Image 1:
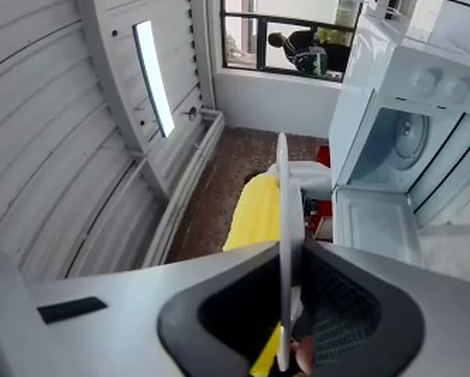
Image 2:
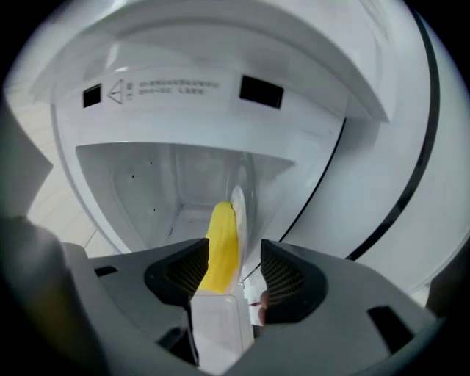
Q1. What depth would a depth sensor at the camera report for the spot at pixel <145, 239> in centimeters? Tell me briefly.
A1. 19.8 centimeters, roughly.

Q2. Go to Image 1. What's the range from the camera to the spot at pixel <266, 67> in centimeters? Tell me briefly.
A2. Somewhere near 335.0 centimeters.

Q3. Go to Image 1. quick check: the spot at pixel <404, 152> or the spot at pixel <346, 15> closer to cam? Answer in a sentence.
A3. It looks like the spot at pixel <404, 152> is nearer.

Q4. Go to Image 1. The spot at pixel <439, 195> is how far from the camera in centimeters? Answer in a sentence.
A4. It's about 38.5 centimeters away.

